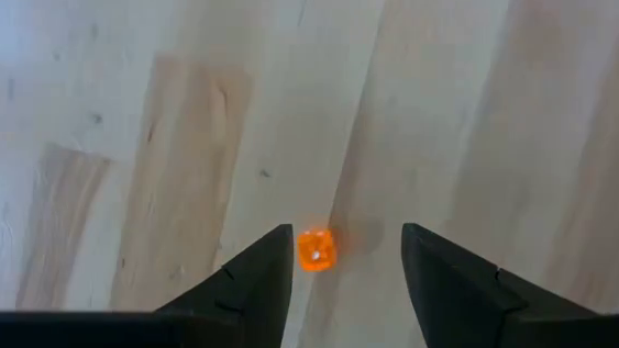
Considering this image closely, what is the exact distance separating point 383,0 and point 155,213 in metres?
0.128

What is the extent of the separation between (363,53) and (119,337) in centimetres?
12.8

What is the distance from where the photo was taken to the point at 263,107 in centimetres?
14.5

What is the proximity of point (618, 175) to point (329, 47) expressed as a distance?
4.89 inches

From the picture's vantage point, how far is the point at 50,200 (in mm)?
159

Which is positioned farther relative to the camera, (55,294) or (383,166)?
(55,294)

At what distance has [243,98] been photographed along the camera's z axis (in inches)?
5.74

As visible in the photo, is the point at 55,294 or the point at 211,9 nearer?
the point at 211,9

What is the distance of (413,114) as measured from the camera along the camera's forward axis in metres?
0.140

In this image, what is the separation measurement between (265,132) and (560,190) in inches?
4.74

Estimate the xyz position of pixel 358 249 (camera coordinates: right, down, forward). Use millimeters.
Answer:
(21, 32, 149)

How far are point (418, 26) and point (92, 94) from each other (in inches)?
5.38

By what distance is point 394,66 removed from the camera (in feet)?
0.456

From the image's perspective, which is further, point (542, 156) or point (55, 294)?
point (55, 294)

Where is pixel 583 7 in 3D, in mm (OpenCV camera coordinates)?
(103, -63, 130)

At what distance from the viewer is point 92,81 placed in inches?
5.94

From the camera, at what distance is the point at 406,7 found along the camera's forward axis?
13.6 cm

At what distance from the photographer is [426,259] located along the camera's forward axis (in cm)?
8.7

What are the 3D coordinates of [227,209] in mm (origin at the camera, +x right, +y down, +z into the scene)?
(-35, 15, 152)

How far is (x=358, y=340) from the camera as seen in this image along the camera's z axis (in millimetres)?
153

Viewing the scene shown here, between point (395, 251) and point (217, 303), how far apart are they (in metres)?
0.101
